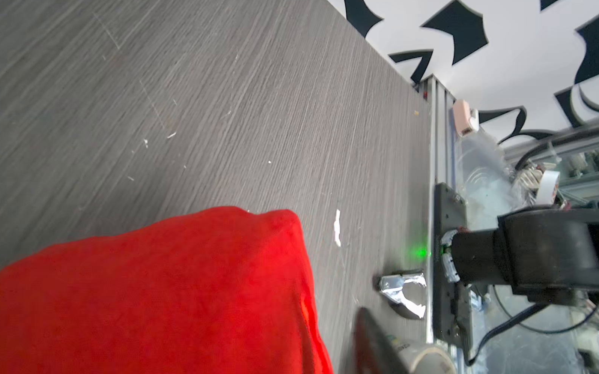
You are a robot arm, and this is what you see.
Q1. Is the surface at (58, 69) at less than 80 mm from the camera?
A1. nope

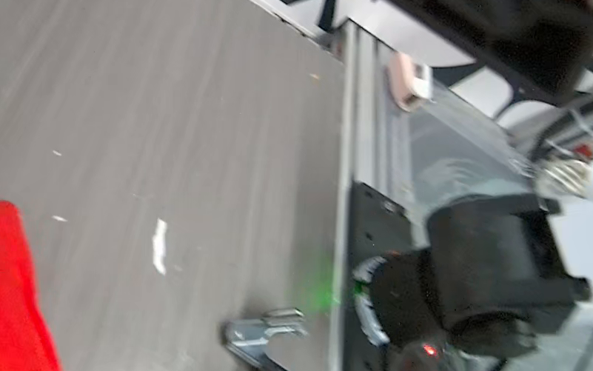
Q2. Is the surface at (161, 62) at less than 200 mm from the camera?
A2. nope

